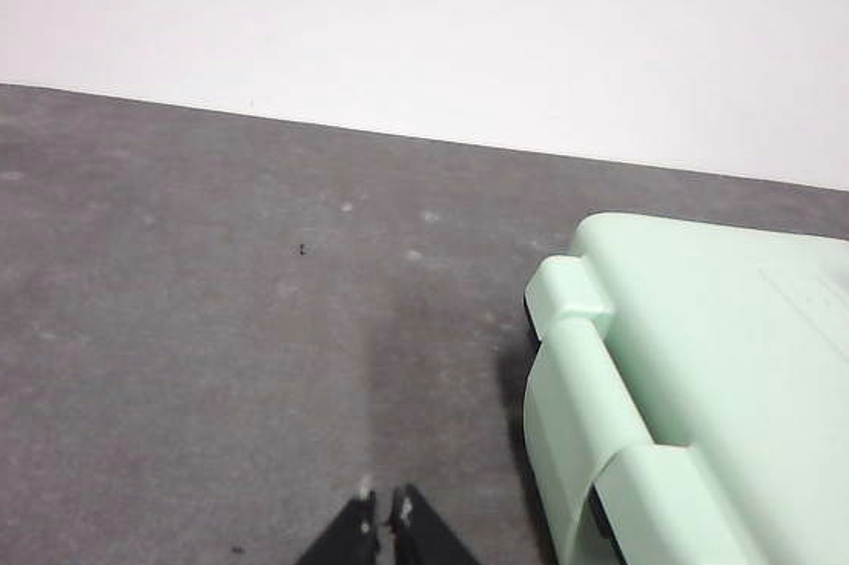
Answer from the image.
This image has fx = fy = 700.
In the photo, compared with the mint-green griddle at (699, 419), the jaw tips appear lower.
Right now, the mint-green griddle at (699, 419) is 13.1 cm from the gripper tips.
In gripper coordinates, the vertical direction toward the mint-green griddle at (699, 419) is down.
